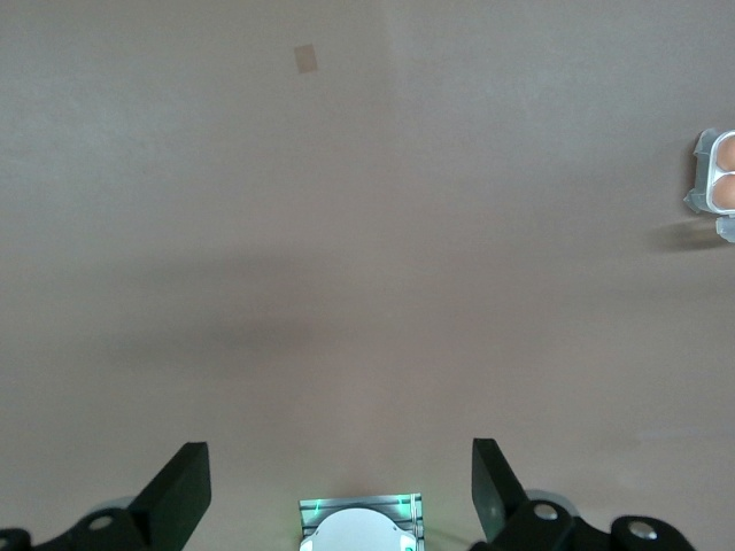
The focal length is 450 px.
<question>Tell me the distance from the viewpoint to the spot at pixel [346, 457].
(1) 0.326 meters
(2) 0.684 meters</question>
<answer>2</answer>
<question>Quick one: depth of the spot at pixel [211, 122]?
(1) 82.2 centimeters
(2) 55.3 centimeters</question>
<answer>2</answer>
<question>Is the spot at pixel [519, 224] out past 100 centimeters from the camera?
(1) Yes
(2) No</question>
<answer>2</answer>
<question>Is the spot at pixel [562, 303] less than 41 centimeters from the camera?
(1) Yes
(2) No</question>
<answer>2</answer>
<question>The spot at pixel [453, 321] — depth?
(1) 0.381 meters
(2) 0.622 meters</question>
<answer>2</answer>
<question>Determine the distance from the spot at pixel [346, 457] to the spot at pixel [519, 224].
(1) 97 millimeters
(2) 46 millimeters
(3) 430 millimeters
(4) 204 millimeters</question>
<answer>3</answer>
